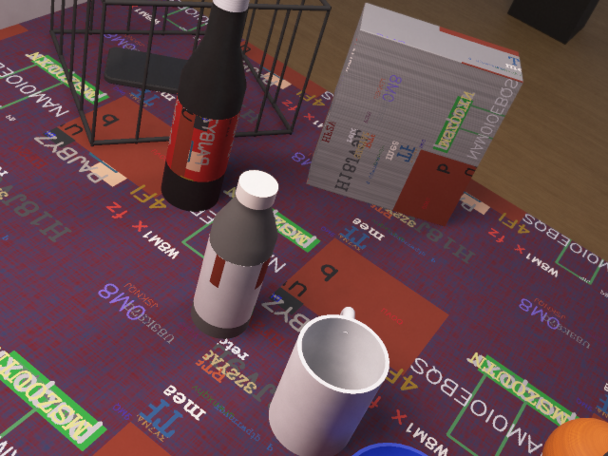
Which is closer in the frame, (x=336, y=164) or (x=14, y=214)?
(x=14, y=214)

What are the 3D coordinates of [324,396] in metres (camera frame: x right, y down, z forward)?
(0.014, 0.119, 0.522)

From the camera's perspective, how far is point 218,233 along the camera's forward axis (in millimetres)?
567

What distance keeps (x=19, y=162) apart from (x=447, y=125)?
0.43m

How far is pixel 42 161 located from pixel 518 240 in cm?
52.4

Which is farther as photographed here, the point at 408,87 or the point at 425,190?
the point at 425,190

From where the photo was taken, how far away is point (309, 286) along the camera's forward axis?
0.71m

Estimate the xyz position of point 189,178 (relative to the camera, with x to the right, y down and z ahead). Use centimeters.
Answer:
(-11.0, -4.8, 71.0)

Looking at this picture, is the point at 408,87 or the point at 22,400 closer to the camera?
the point at 22,400

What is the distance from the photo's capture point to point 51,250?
657 mm

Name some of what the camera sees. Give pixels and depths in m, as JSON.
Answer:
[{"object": "bottle", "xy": [237, 257], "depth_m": 0.569}, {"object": "box", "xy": [412, 115], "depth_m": 0.741}, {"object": "mug", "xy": [317, 404], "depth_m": 0.530}]

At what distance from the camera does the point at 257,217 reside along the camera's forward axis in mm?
556

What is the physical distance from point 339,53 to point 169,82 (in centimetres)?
190.5

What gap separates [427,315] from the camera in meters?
0.72

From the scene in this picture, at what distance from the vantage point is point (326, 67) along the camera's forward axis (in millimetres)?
2603

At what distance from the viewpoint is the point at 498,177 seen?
2.39 metres

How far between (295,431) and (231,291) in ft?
0.40

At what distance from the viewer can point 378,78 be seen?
0.72m
